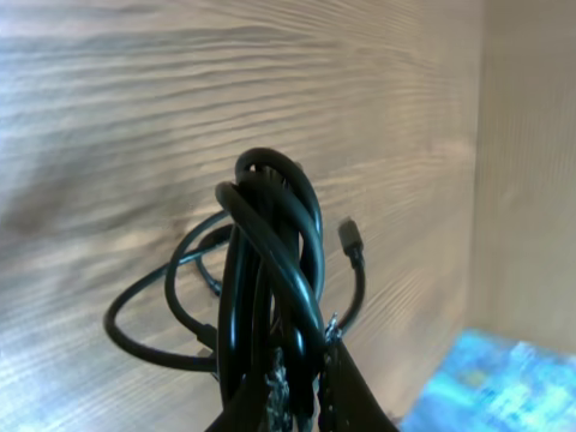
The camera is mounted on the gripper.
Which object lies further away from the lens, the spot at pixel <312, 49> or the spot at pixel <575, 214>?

Farther: the spot at pixel <575, 214>

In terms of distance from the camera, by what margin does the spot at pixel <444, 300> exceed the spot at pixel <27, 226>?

Close to 0.516 meters.

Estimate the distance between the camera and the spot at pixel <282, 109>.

Estimated at 0.311 meters.

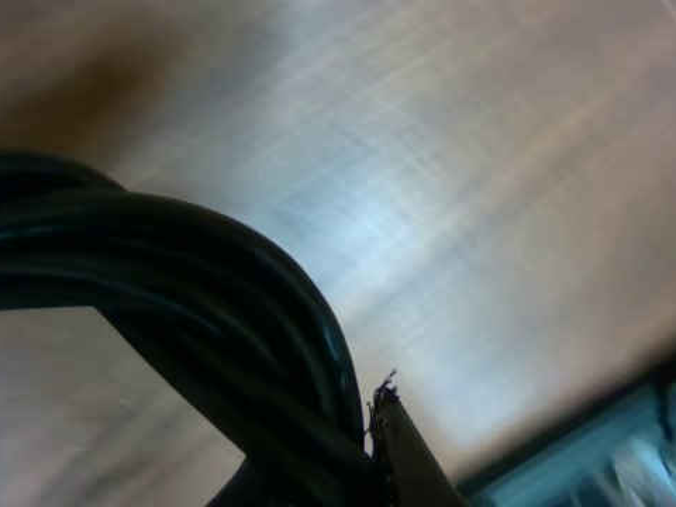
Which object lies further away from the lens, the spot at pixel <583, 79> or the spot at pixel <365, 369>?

Farther: the spot at pixel <365, 369>

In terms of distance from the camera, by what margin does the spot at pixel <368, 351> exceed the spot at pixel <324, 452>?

Close to 0.146 meters.

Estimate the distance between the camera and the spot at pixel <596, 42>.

Estimated at 0.162 meters.

